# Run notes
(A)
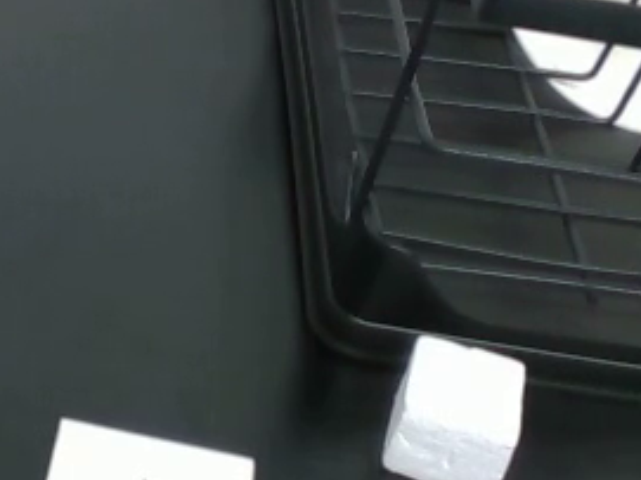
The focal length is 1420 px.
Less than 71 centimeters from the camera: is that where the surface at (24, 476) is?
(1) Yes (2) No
(1) Yes
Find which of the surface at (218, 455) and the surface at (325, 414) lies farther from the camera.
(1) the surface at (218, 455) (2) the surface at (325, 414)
(2) the surface at (325, 414)
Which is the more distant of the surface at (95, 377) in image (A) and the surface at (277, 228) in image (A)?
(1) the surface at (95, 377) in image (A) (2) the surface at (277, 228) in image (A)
(2) the surface at (277, 228) in image (A)
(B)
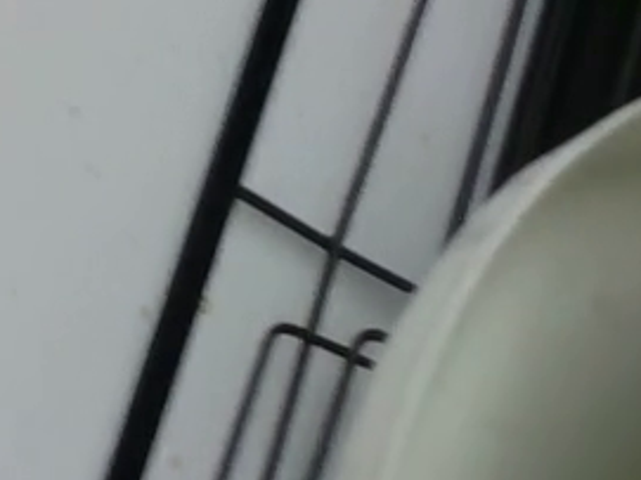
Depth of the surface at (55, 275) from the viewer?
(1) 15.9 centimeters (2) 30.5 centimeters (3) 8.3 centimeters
(2) 30.5 centimeters
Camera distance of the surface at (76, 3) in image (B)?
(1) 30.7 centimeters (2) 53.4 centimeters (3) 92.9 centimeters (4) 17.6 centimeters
(1) 30.7 centimeters
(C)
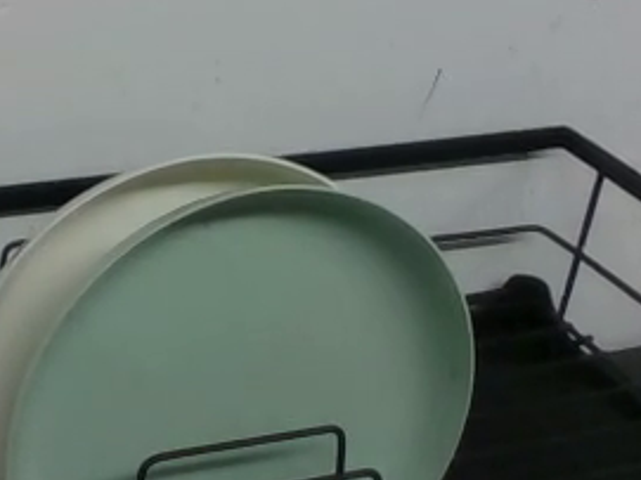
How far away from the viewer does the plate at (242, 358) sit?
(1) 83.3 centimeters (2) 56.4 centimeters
(2) 56.4 centimeters
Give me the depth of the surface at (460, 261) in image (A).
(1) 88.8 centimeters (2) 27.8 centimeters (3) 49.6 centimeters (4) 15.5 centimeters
(3) 49.6 centimeters
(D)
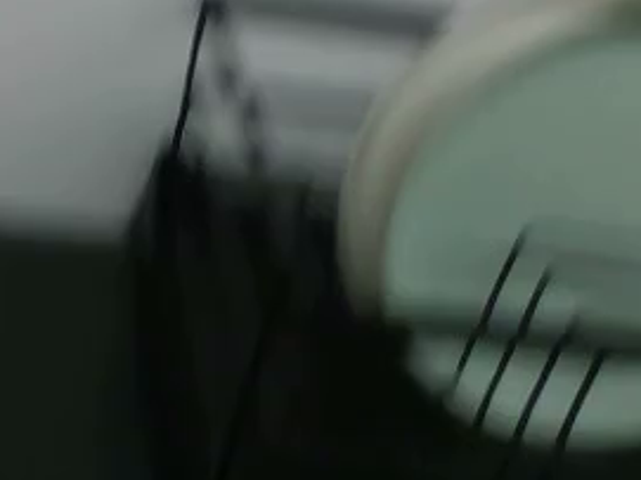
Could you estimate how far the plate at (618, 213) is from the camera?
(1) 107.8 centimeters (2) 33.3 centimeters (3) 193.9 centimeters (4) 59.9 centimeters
(4) 59.9 centimeters
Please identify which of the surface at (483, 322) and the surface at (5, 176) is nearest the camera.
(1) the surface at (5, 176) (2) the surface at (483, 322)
(2) the surface at (483, 322)
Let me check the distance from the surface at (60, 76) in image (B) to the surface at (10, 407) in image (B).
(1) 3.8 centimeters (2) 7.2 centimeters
(2) 7.2 centimeters
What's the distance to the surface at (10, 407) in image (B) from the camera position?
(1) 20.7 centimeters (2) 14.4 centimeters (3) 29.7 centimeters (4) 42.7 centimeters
(3) 29.7 centimeters
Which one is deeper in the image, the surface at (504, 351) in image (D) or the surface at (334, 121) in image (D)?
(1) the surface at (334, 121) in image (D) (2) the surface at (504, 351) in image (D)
(1) the surface at (334, 121) in image (D)
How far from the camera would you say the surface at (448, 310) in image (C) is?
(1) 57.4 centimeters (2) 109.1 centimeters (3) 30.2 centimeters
(1) 57.4 centimeters
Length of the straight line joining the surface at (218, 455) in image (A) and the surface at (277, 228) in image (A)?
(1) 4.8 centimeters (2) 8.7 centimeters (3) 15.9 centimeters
(3) 15.9 centimeters
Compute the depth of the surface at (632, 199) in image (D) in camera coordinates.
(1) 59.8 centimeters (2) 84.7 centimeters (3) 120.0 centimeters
(1) 59.8 centimeters
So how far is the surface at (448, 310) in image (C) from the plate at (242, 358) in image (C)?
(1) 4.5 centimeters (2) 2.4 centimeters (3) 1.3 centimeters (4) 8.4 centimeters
(4) 8.4 centimeters
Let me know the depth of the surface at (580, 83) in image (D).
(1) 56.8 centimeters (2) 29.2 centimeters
(1) 56.8 centimeters
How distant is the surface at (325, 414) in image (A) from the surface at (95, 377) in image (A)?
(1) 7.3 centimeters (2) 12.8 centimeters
(1) 7.3 centimeters
